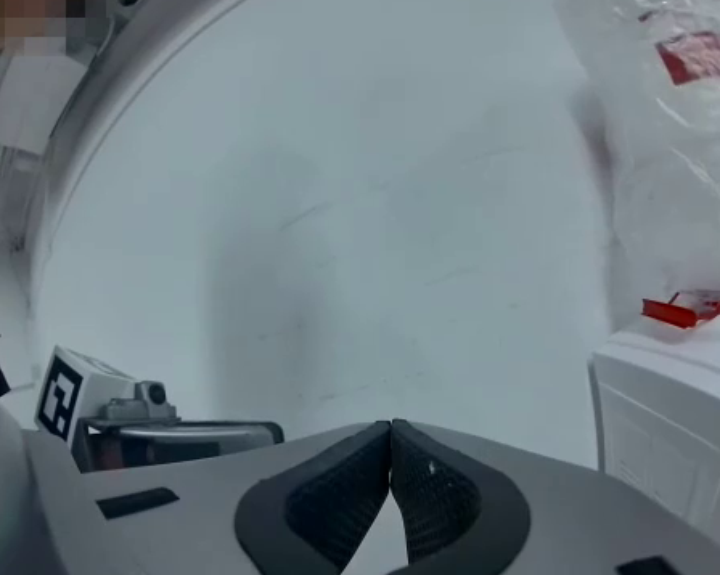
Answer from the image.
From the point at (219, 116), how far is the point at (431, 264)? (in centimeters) 60.2
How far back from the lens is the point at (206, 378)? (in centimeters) 45.1
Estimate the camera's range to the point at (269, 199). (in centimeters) 42.0
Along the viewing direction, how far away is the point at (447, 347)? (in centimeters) 32.4
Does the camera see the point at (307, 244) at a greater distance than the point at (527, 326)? yes
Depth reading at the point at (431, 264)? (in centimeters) 33.6
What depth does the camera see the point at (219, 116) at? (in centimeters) 48.6
